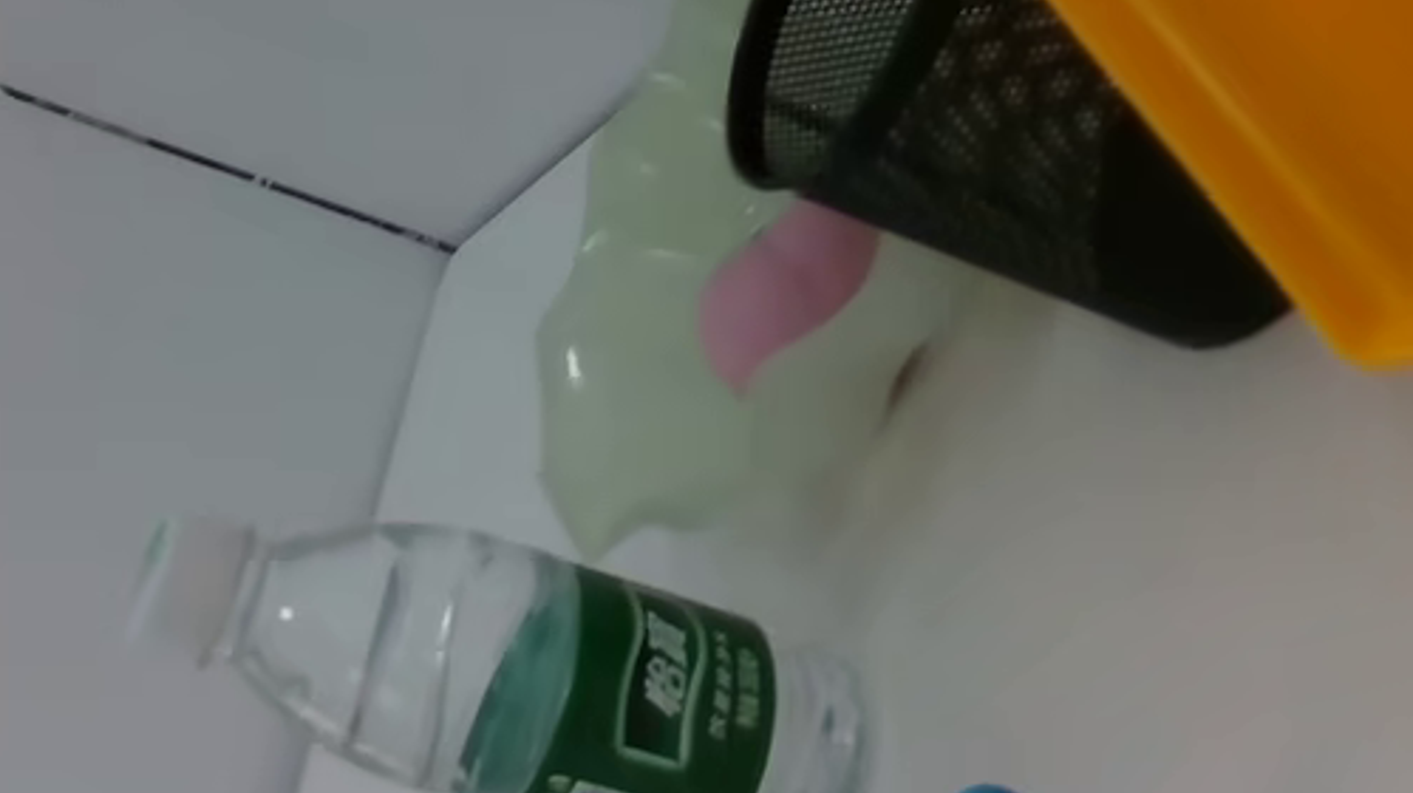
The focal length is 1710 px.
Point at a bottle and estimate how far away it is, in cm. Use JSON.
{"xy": [499, 675], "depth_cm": 39.4}
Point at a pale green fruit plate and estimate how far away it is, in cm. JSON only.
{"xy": [658, 318], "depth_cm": 57.2}
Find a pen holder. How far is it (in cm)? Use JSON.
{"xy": [952, 126], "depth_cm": 31.4}
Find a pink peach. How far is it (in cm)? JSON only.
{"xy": [785, 295], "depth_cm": 45.1}
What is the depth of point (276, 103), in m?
0.882
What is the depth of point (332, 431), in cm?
94.7
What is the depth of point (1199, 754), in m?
0.321
